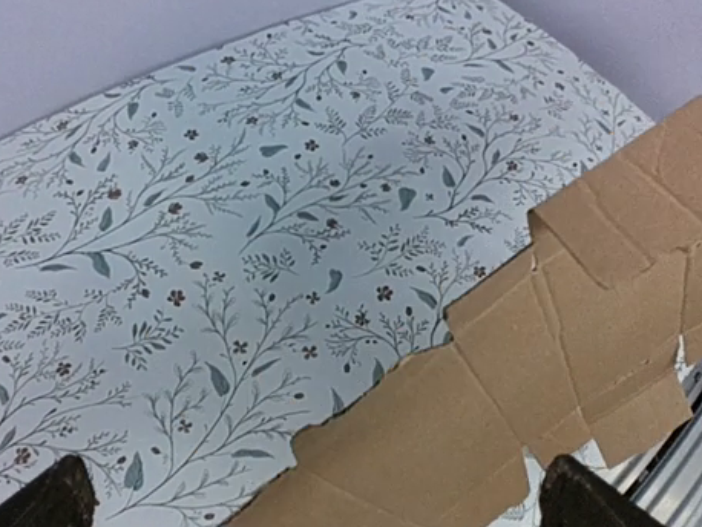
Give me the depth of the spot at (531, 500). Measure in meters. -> Roughly 0.411 meters.
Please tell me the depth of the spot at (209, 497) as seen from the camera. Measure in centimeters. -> Its depth is about 38.7 centimeters.
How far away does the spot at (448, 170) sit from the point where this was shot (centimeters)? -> It's about 59.3 centimeters away.
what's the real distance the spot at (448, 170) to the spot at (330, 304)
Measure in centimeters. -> 22.1 centimeters
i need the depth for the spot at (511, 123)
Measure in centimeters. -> Depth: 64.8 centimeters.
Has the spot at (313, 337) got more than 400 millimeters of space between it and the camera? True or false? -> true
